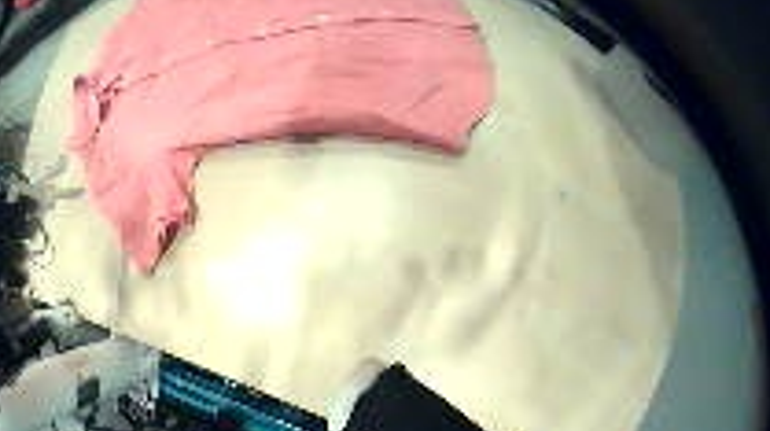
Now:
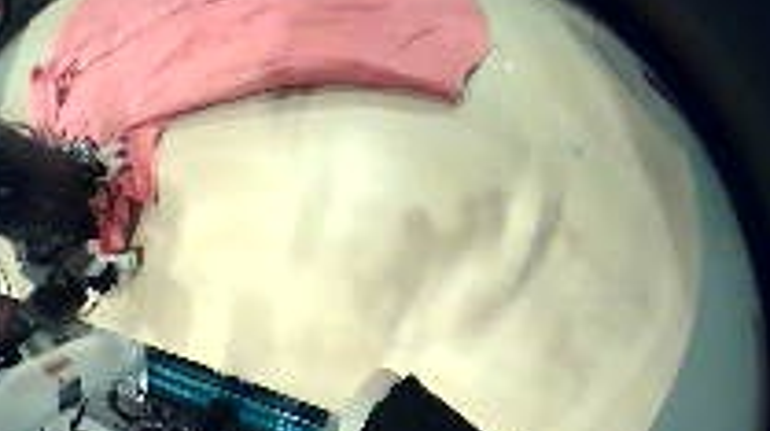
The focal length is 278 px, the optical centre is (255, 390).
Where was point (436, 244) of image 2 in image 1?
[436, 277]
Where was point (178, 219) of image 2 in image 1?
[206, 242]
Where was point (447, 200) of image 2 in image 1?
[447, 240]
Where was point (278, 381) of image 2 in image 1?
[282, 389]
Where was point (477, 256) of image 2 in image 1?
[474, 288]
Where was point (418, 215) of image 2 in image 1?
[421, 252]
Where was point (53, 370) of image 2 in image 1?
[73, 366]
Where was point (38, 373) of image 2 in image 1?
[59, 368]
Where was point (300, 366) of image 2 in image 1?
[306, 382]
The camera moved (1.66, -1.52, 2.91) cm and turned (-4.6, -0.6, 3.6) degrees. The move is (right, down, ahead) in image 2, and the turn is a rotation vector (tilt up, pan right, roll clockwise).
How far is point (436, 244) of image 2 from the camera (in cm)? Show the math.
Same point in image 1: (436, 277)
Lens distortion: too large to triangulate
Estimated depth ≈ 19.5 cm
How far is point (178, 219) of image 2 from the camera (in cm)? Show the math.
Same point in image 1: (206, 242)
Lens distortion: too large to triangulate
Estimated depth ≈ 27.9 cm
